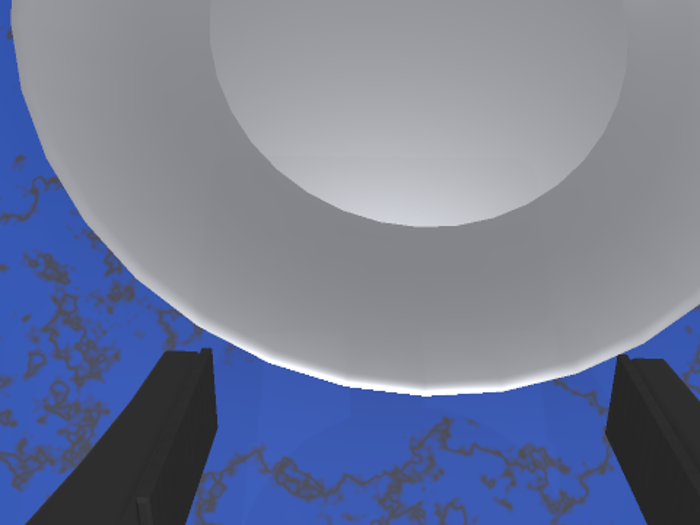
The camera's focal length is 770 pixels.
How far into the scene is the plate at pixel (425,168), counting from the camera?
The plate at pixel (425,168) sits about 7.5 inches away.

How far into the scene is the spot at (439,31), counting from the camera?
The spot at (439,31) sits about 7.8 inches away.

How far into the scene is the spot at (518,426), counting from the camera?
The spot at (518,426) sits about 7.2 inches away.

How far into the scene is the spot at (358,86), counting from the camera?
The spot at (358,86) sits about 7.7 inches away.

